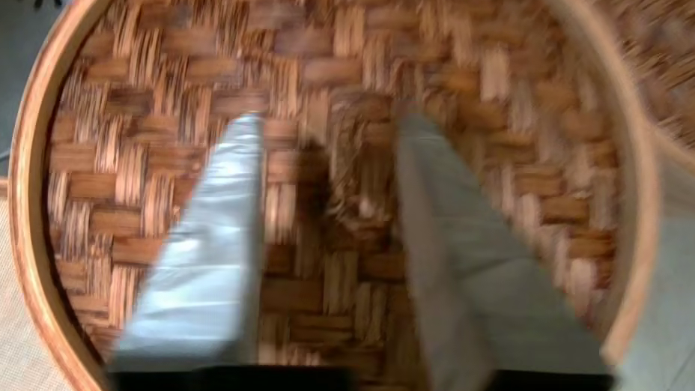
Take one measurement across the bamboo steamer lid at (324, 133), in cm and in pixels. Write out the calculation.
Actual size ≈ 27.2 cm
Opposite edges: (16, 133), (644, 133)
Size in the image = 644 - 16 = 628 px
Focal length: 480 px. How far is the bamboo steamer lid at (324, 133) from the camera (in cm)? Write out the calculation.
Distance = focal length · actual size / size in the image = 480 · 27.2 / 628 = 20.8 cm
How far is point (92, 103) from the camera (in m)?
0.218
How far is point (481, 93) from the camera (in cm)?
21.6
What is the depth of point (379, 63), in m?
0.218
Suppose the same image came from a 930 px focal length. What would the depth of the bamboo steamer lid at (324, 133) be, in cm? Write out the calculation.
Distance = focal length · actual size / size in the image = 930 · 27.2 / 628 = 40.3 cm
